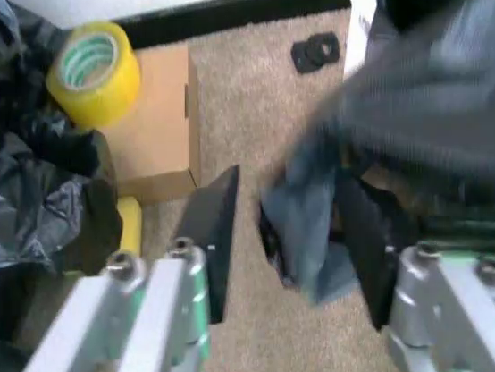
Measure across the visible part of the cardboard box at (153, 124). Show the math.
Physical span ≈ 13.4 cm
Endpoints: (104, 127), (198, 122)
Span in pixels = √((198 - 104)² + (127 - 122)²) = 94 px
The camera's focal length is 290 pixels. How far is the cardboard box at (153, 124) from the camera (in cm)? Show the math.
Depth = focal length × physical span / span in pixels = 290 × 13.4 / 94 = 41.3 cm
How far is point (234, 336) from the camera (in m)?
0.36
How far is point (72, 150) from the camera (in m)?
0.33
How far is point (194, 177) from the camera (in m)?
0.41
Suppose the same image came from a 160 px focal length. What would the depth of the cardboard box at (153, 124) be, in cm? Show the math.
Depth = focal length × physical span / span in pixels = 160 × 13.4 / 94 = 22.8 cm
